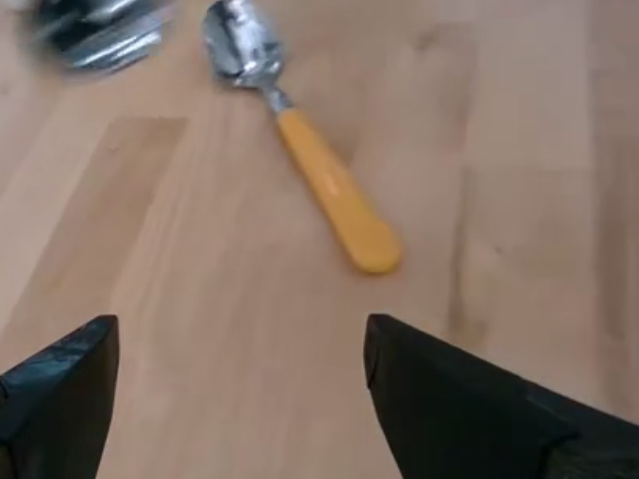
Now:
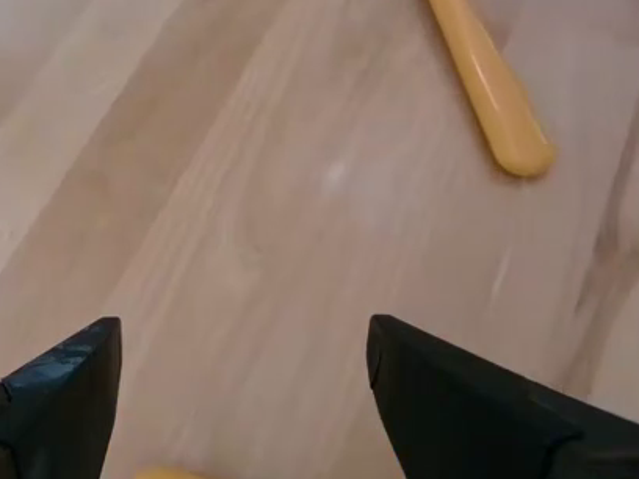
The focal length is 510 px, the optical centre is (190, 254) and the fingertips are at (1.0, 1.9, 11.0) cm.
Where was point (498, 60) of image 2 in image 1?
[346, 175]
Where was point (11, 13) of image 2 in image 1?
out of view
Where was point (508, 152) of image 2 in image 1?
[365, 255]
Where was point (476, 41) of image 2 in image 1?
[326, 161]
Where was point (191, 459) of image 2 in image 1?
out of view
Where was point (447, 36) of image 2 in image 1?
[301, 163]
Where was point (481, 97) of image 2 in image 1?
[336, 210]
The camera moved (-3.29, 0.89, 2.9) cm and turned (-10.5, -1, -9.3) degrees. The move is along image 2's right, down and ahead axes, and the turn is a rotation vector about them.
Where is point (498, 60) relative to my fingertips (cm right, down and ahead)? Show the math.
Match in image 1: (346, 175)
Lens distortion: small
With the camera's turn undone = (346, 175) rotated by (10.5, 1, 9.3) degrees = (382, 104)
Disparity in x = 382 - 498 = -116 px
Pixels from centre = 382 - 190 = 192 px
Depth = (focal length * move right - pixels from centre * move ahead) / disparity = (510 * (-3.29) - 192 * 2.9) / (-116) = (-1677.9 - 556.8) / (-116) = -2234.7 / (-116) = 19.3 cm
Right of the camera: about 11.8 cm
Down from the camera: about -7.5 cm
Offset = (right, down, depth) - fingertips = (11.8, -7.5, 19.3) - (1.0, 1.9, 11.0) = (10.8, -9.4, 8.3) cm
Between the fingers? no
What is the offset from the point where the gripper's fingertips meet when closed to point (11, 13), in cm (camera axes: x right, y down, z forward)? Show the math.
Match in image 1: out of view, so can't triangulate
Estimated depth: about 26.3 cm
Right of the camera: about -9.3 cm
Down from the camera: about -12.6 cm
Offset = (right, down, depth) - fingertips = (-9.3, -12.6, 26.3) - (1.0, 1.9, 11.0) = (-10.3, -14.5, 15.3) cm
Between the fingers? no
